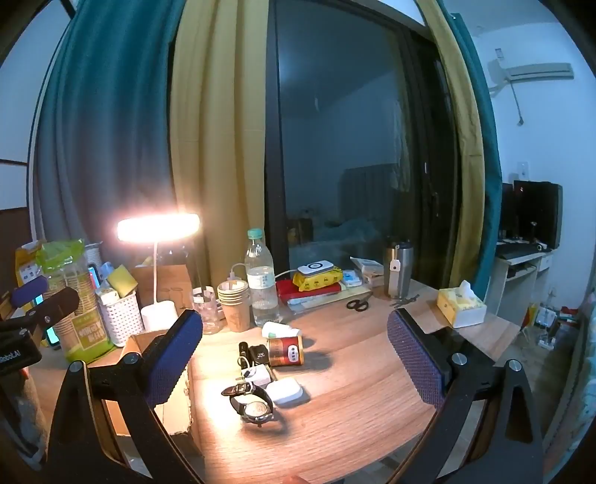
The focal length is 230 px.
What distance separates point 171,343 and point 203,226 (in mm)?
588

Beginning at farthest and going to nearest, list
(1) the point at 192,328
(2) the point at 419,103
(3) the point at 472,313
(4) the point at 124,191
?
(2) the point at 419,103, (4) the point at 124,191, (3) the point at 472,313, (1) the point at 192,328

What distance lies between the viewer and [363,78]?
2.931ft

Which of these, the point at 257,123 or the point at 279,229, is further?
the point at 279,229

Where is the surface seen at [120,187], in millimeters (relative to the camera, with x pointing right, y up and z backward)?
(-498, 161, -506)

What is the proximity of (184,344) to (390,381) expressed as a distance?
0.357 m

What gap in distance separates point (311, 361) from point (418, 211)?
1.018 meters

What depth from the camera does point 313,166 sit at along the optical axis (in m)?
0.820

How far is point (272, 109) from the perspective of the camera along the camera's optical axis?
638mm

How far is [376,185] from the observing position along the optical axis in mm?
1016

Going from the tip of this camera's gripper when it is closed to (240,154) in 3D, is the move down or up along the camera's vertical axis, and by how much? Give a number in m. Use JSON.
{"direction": "up", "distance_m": 0.276}

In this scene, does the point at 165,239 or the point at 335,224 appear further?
the point at 335,224

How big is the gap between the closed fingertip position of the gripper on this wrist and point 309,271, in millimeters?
502

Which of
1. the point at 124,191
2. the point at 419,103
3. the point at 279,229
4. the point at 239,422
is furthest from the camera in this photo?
the point at 419,103

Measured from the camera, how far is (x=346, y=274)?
717mm

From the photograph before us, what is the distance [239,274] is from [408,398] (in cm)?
53.9

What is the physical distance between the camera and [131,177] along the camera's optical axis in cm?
51.1

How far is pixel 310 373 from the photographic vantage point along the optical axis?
358mm

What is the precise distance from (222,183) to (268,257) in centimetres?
25.3

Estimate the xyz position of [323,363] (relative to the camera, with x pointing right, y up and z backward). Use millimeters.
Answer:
(54, -223, -383)

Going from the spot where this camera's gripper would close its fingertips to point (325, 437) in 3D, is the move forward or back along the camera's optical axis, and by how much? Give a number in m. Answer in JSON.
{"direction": "forward", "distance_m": 0.093}

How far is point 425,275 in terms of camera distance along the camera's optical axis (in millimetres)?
1134

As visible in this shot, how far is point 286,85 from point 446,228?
1014 millimetres

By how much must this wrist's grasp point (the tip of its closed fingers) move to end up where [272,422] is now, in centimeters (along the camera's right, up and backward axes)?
(-3.2, -22.1, -12.7)

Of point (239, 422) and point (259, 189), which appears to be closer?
point (239, 422)

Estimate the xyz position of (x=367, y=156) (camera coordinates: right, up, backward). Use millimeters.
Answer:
(334, 399, -963)

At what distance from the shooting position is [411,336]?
0.080 m
